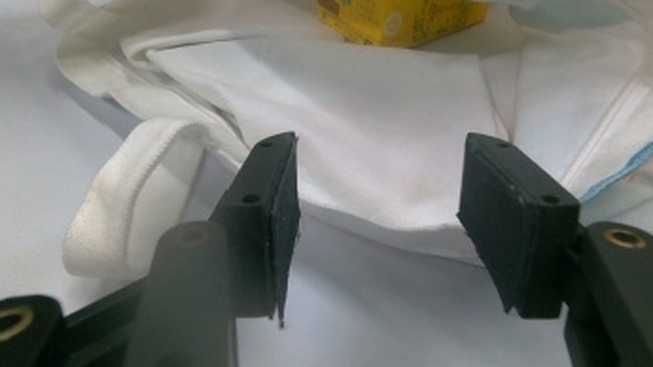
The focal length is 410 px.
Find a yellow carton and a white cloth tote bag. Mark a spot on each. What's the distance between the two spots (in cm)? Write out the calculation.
Yellow carton: at (381, 14), depth ≈ 24.0 cm
White cloth tote bag: at (209, 50), depth ≈ 23.8 cm
Gap across the image ≈ 10.2 cm
Depth gap = 24.0 - 23.8 = 0.2 cm
Total distance = sqrt(gap across the image^2 + depth gap^2) = sqrt(10.2^2 + 0.2^2) = 10.2 cm
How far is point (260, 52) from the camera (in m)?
0.235
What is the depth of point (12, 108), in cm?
24.3
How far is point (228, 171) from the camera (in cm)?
19.8
